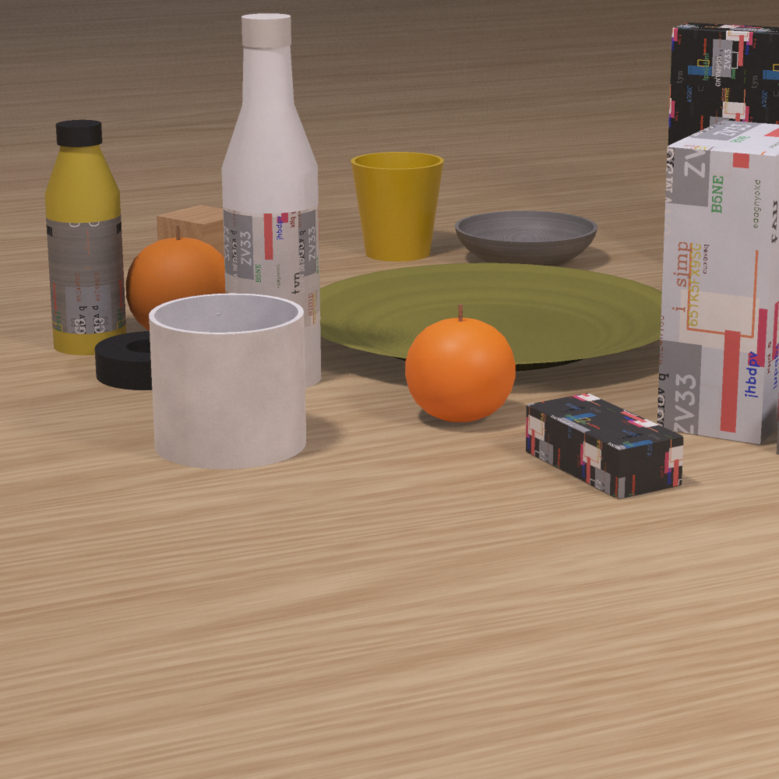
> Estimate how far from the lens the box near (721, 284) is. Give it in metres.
1.12 m
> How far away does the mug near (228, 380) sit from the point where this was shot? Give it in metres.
1.09 m
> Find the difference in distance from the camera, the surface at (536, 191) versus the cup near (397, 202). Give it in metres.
0.28 m
